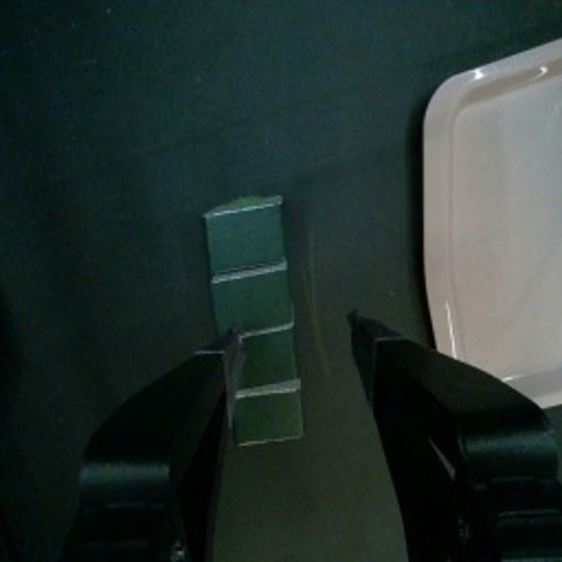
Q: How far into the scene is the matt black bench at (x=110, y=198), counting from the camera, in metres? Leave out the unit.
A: 0.190
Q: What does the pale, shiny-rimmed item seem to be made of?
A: Plastic, it seems
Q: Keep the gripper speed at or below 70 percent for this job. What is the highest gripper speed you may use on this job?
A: 70 percent
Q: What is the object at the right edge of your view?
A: A pale tray
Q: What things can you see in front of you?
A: A green segmented strip, a pale tray, two black gripper fingers, a dark surface
